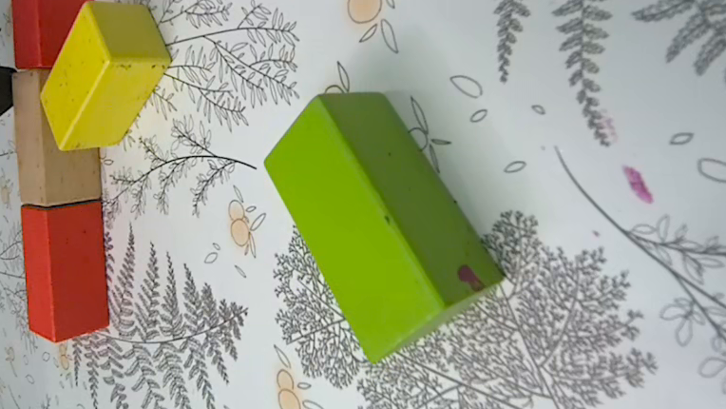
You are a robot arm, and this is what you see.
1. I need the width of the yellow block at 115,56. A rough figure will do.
4 centimeters.
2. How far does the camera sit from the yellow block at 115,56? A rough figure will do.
25 centimeters.
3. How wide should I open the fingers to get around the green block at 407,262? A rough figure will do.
4 centimeters.
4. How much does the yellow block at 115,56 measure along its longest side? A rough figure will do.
7 centimeters.
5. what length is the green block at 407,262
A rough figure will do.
6 centimeters.
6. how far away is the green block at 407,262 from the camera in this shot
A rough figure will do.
15 centimeters.
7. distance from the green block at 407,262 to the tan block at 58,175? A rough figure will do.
20 centimeters.
